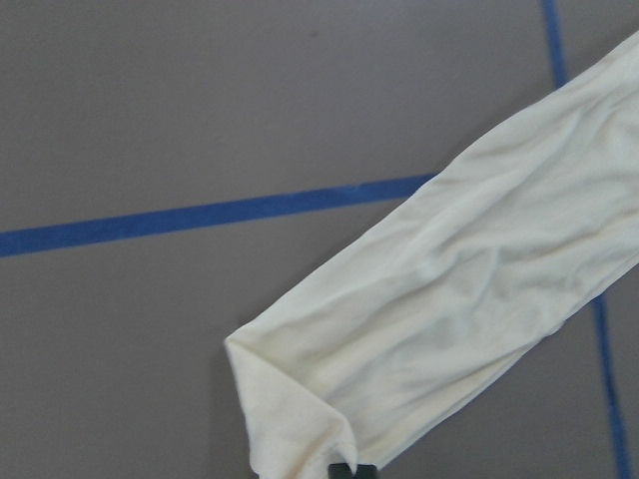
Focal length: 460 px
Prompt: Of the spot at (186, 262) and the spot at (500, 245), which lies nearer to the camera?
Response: The spot at (186, 262).

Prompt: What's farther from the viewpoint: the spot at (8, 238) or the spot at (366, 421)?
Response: The spot at (366, 421).

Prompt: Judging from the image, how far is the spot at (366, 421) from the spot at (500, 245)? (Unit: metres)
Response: 0.111 metres.

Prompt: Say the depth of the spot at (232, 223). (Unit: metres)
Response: 0.209 metres.

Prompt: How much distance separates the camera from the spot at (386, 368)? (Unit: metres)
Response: 0.218 metres.

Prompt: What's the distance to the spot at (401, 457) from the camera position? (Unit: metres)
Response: 0.220 metres.

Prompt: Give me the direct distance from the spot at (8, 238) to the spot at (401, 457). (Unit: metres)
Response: 0.197 metres.

